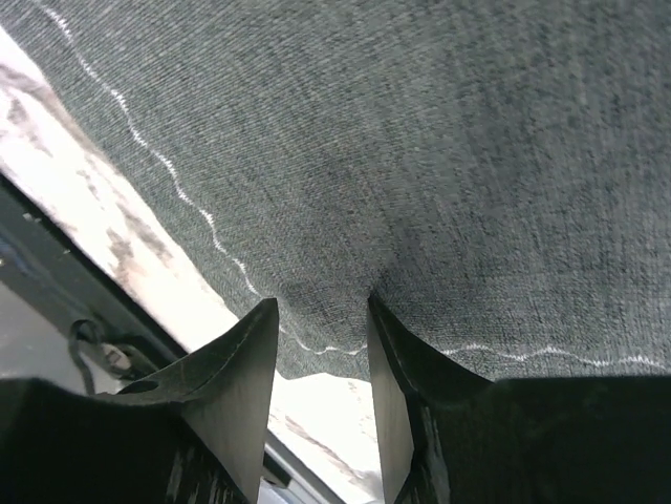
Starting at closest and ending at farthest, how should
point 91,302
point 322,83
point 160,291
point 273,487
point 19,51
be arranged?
point 322,83, point 19,51, point 160,291, point 91,302, point 273,487

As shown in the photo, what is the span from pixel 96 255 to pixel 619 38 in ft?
0.764

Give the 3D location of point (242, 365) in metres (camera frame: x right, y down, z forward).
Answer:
(-0.022, 0.025, 0.093)

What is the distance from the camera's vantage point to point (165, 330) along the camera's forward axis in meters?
0.249

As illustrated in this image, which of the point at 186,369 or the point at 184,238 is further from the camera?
the point at 184,238

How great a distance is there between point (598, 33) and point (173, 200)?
13.9 centimetres

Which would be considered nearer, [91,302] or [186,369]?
[186,369]

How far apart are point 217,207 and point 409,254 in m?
0.070

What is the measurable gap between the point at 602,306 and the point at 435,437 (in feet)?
0.284

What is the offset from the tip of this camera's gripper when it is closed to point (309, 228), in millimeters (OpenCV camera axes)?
(-3, -28, -13)

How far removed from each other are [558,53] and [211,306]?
0.176 m

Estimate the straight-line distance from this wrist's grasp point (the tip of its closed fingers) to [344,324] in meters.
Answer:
0.019

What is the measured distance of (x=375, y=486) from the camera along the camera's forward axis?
287mm

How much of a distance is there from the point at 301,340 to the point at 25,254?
19.8cm

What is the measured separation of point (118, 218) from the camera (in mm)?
183

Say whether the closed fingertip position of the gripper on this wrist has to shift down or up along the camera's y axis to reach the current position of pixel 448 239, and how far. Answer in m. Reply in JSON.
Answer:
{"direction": "up", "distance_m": 0.024}

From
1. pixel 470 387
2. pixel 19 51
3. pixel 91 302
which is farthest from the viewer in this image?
pixel 91 302

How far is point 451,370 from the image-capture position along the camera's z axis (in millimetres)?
83

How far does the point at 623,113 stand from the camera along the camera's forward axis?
0.080 metres

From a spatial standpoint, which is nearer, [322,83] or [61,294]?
[322,83]

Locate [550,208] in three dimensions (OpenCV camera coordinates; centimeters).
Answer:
(5.1, -1.1, 9.8)

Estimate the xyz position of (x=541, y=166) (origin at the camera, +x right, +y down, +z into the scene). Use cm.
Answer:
(4.6, -2.0, 9.2)

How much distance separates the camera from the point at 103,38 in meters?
0.117

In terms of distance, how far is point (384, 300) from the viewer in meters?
0.145

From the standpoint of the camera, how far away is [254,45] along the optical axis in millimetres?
100

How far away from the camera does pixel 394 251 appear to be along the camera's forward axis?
127 millimetres

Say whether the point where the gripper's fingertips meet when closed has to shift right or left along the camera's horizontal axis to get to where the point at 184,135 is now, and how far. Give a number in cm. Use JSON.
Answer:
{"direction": "left", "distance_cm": 4.3}
